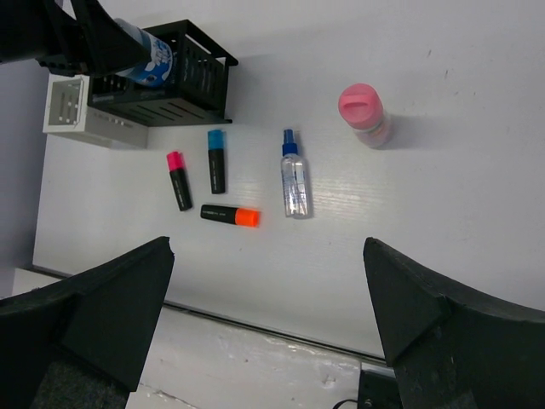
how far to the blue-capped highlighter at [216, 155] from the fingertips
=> 41.8 cm
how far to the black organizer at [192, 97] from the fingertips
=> 37.6 cm
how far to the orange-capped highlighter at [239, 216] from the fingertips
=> 37.1 cm
